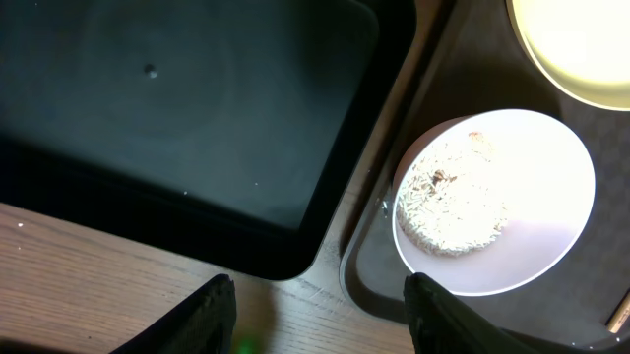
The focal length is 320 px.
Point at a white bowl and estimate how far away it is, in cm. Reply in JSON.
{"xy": [545, 161], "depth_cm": 20.6}
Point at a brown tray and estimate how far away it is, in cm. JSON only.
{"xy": [482, 78], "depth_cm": 20.8}
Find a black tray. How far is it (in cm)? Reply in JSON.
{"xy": [195, 158], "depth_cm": 21.9}
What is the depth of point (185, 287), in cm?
25.3
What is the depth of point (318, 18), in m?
0.19
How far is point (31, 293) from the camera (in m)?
0.25
